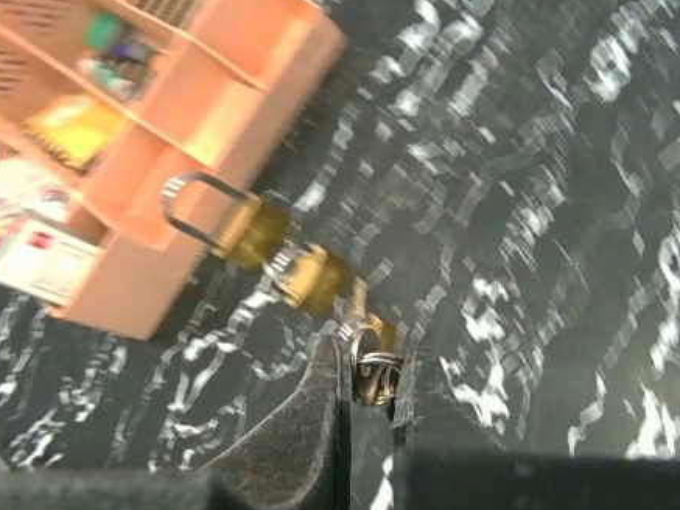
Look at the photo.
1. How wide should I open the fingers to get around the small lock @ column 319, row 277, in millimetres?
Maybe 41 millimetres.
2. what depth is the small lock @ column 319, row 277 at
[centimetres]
49.2 centimetres, roughly.
